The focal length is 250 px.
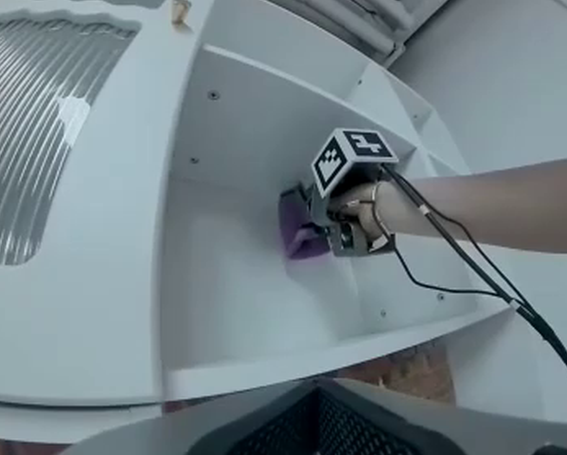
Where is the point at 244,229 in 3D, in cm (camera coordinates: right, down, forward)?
(-7.2, 0.4, 45.7)

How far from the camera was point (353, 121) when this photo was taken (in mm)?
362

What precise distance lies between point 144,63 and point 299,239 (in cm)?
32.7

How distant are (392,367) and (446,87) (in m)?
1.226

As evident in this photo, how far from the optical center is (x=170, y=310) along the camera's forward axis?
338 mm

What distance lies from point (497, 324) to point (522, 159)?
63.8 centimetres

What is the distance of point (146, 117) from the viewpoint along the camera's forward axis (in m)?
0.154

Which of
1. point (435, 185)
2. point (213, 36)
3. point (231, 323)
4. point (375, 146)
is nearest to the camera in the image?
point (435, 185)

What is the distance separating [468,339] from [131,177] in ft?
2.491

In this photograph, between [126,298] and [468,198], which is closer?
[126,298]

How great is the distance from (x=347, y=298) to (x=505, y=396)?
506mm

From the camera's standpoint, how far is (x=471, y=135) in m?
0.836

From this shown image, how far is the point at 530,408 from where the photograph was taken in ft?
1.045

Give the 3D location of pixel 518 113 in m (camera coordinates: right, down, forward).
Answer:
(0.873, -0.471, 0.663)

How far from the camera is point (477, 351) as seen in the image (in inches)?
18.76

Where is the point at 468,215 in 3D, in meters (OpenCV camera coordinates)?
(0.177, -0.016, 0.200)

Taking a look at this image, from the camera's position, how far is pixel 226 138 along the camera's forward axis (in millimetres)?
371

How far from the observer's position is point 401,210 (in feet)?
0.845

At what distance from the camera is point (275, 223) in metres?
0.494

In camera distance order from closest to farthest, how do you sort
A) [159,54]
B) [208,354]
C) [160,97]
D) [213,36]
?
[160,97]
[159,54]
[208,354]
[213,36]

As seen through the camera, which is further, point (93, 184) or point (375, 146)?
point (375, 146)

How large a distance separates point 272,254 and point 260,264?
31 mm

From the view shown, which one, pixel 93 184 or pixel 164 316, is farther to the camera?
pixel 164 316
